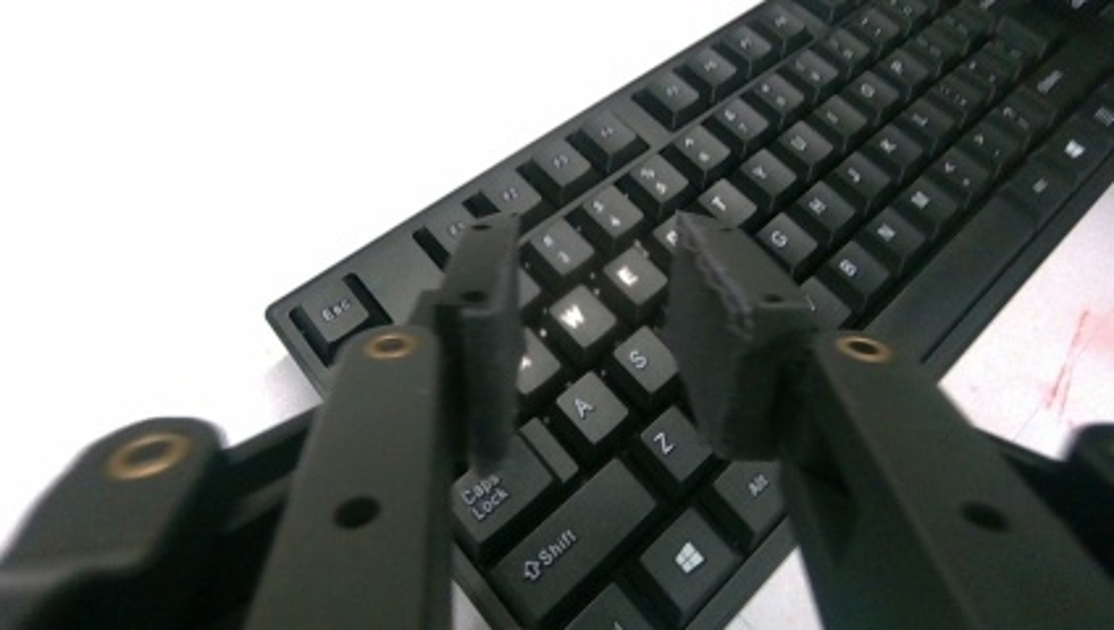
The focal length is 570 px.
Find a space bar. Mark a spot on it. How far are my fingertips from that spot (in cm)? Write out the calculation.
Where the fingertips would meet: at (582, 290), depth ≈ 10.8 cm
Space bar: at (957, 276), depth ≈ 16.2 cm
Forward = object depth - fingertip depth = 16.2 - 10.8 = 5.4 cm
Right of the fingertips ≈ 11.0 cm
Down from the fingertips ≈ -0.6 cm
Distance = √(forward² + right² + down²) = √(5.4² + 11.0² + (-0.6)²) = 12.3 cm
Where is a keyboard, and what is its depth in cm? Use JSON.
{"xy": [884, 132], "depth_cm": 18.1}
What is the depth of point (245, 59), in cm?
20.5
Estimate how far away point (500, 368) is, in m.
0.08
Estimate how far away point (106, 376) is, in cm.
15.0
